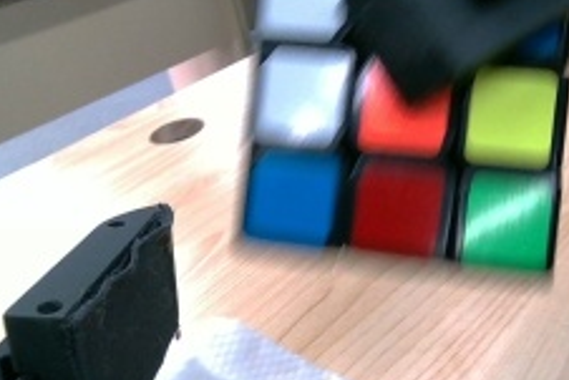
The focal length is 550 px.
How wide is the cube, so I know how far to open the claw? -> 1.5 centimetres
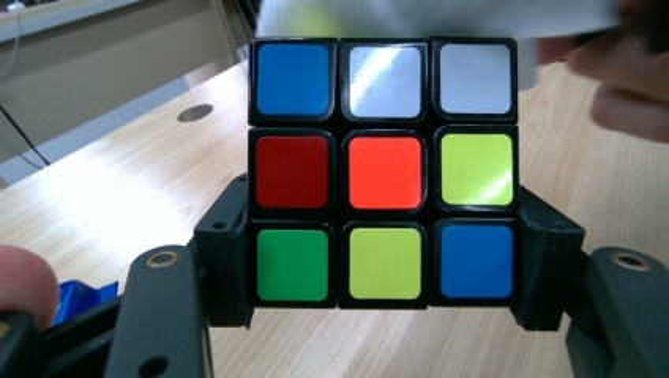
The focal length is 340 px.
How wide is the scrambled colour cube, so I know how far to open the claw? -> 6.3 centimetres
